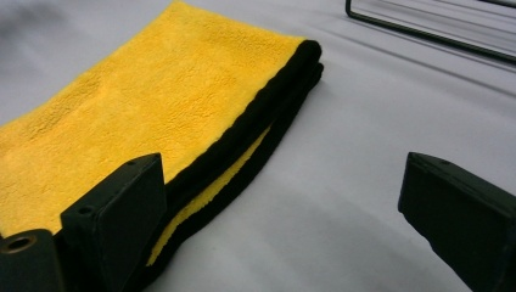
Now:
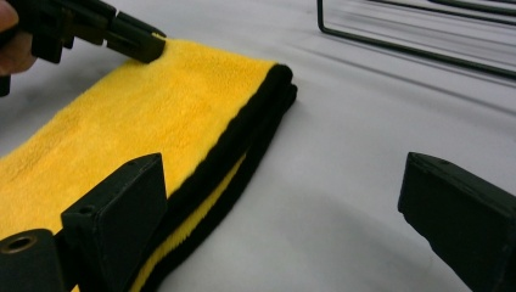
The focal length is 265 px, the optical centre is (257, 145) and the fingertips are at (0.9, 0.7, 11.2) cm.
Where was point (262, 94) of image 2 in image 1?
[291, 68]
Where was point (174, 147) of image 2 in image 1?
[198, 116]
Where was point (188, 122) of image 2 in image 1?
[212, 92]
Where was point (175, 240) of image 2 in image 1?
[200, 202]
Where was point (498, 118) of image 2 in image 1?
out of view
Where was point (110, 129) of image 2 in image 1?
[131, 95]
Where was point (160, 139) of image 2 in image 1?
[183, 107]
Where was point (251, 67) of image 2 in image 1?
[279, 42]
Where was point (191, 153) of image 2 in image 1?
[216, 121]
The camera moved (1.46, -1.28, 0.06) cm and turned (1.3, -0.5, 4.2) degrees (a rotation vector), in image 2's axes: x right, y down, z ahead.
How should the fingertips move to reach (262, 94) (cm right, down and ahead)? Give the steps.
Match in image 1: (291, 68)
Lens distortion: small
Without the rotation = (291, 68) rotated by (-1.3, 0.5, -4.2) degrees = (288, 72)
Shift in x = 288 − 262 = 26 px
Pixels from centre = 288 − 257 = 31 px
Depth = (focal length × move right − pixels from centre × move ahead) ÷ shift = (265 × 1.46 − 31 × 0.06) ÷ 26 = (386.9 − 1.86) ÷ 26 = 385.04 ÷ 26 = 14.8 cm
Right of the camera = (x − centre x) × depth ÷ focal length = (262 − 257) × 14.8 ÷ 265 = 0.3 cm
Down from the camera = (y − centre y) × depth ÷ focal length = (94 − 145) × 14.8 ÷ 265 = -2.8 cm
Offset = (right, down, depth) − fingertips = (0.3, -2.8, 14.8) − (0.9, 0.7, 11.2) = (-0.6, -3.5, 3.6) cm
Is that point where the fingertips would close? no
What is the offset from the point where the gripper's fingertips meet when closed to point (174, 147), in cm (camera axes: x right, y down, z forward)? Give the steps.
Match in image 1: (198, 116)
Lens distortion: small
Without the rotation = (198, 116) rotated by (-1.3, 0.5, -4.2) degrees = (199, 126)
Shift in x = 199 − 174 = 25 px
Pixels from centre = 199 − 257 = -58 px
Depth = (focal length × move right − pixels from centre × move ahead) ÷ shift = (265 × 1.46 − (-58) × 0.06) ÷ 25 = (386.9 − (-3.48)) ÷ 25 = 390.38 ÷ 25 = 15.6 cm
Right of the camera = (x − centre x) × depth ÷ focal length = (174 − 257) × 15.6 ÷ 265 = -4.9 cm
Down from the camera = (y − centre y) × depth ÷ focal length = (147 − 145) × 15.6 ÷ 265 = 0.1 cm
Offset = (right, down, depth) − fingertips = (-4.9, 0.1, 15.6) − (0.9, 0.7, 11.2) = (-5.8, -0.6, 4.4) cm
Is that point where the fingertips would close? no
